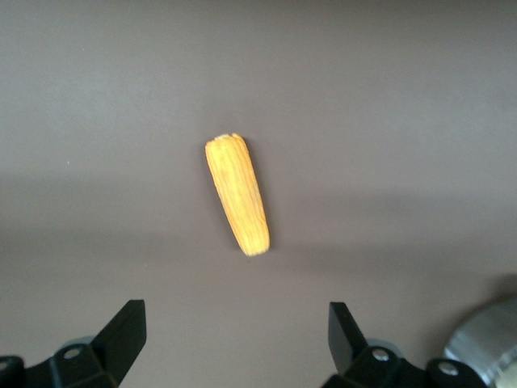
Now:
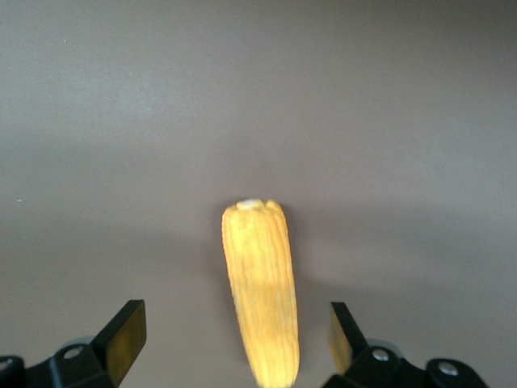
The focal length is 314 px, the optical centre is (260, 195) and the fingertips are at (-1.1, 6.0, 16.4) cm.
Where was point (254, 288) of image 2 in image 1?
[231, 186]
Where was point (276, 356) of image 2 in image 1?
[252, 229]
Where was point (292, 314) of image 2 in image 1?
[258, 202]
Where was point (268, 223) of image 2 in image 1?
[234, 145]
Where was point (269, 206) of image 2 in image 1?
[233, 136]
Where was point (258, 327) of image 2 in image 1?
[238, 212]
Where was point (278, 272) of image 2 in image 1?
[244, 175]
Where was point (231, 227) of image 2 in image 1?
[211, 151]
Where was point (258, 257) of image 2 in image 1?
[230, 166]
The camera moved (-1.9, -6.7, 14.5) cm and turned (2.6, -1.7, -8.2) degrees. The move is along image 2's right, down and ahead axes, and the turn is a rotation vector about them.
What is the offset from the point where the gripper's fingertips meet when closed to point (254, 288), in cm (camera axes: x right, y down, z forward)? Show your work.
Match in image 1: (231, 186)
Lens distortion: small
Corrected for the turn = (231, 186) rotated by (-2.6, 1.7, 8.2) degrees = (241, 197)
Disparity in y = 197 - 288 = -91 px
Pixels from centre = 197 - 195 = 2 px
Depth = (focal length · move down - pixels from centre · move ahead) / disparity = (314 · (-6.7) - 2 · 14.5) / (-91) = (-2103.8 - 29) / (-91) = -2132.8 / (-91) = 23.4 cm
Right of the camera = (x - centre x) · depth / focal length = (254 - 260) · 23.4 / 314 = -0.4 cm
Down from the camera = (y - centre y) · depth / focal length = (288 - 195) · 23.4 / 314 = 6.9 cm
Offset = (right, down, depth) - fingertips = (-0.4, 6.9, 23.4) - (-1.1, 6.0, 16.4) = (0.7, 0.9, 7.0) cm
Between the fingers? no
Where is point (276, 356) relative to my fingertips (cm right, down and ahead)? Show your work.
Match in image 1: (252, 229)
Lens distortion: small
Corrected for the turn = (252, 229) rotated by (-2.6, 1.7, 8.2) degrees = (255, 243)
Disparity in y = 243 - 356 = -113 px
Pixels from centre = 243 - 195 = 48 px
Depth = (focal length · move down - pixels from centre · move ahead) / disparity = (314 · (-6.7) - 48 · 14.5) / (-113) = (-2103.8 - 696) / (-113) = -2799.8 / (-113) = 24.8 cm
Right of the camera = (x - centre x) · depth / focal length = (276 - 260) · 24.8 / 314 = 1.3 cm
Down from the camera = (y - centre y) · depth / focal length = (356 - 195) · 24.8 / 314 = 12.7 cm
Offset = (right, down, depth) - fingertips = (1.3, 12.7, 24.8) - (-1.1, 6.0, 16.4) = (2.4, 6.7, 8.4) cm
Between the fingers? no
